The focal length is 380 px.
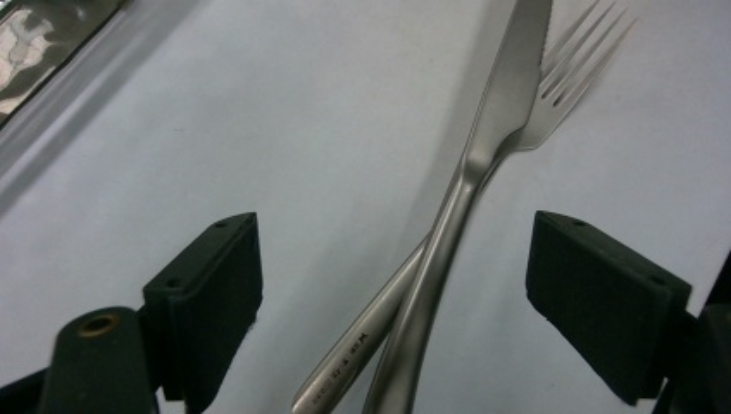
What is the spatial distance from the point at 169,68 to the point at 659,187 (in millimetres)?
212

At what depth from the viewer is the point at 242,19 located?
0.539ft

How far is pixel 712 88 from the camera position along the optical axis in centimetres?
16.4

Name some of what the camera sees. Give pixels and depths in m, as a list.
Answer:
- fork (568,69): 0.164 m
- knife (504,95): 0.145 m

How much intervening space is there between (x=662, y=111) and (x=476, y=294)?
0.116 meters

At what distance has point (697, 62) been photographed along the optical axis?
0.167 metres

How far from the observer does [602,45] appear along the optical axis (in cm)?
16.7

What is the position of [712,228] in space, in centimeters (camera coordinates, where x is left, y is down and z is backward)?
(-14.1, 0.8, -15.1)

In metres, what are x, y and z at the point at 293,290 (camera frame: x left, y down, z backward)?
(0.027, 0.031, -0.141)

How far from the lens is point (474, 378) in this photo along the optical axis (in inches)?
5.37

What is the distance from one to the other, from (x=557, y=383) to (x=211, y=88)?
0.587 ft

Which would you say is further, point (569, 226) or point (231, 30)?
point (231, 30)

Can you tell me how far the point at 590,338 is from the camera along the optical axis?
7.9 centimetres

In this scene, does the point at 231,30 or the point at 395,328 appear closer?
the point at 395,328

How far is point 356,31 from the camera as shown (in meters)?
0.165

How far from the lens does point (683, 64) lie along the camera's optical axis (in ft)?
0.545

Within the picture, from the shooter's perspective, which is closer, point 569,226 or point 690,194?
point 569,226
